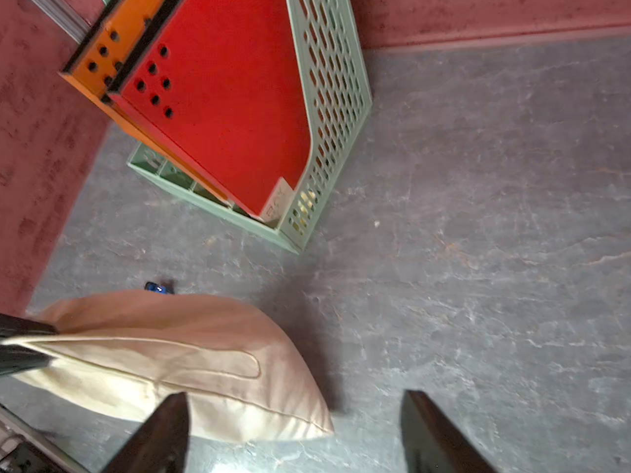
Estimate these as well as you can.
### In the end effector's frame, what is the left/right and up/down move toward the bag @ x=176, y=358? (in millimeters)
70 millimeters to the left; 69 millimeters down

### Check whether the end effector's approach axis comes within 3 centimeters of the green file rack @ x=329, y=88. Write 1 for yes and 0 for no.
0

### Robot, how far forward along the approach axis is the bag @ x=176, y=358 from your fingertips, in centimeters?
8.2 centimeters

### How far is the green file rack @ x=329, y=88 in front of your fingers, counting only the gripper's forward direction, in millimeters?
369 millimeters

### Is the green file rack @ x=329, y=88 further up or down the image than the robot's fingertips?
up

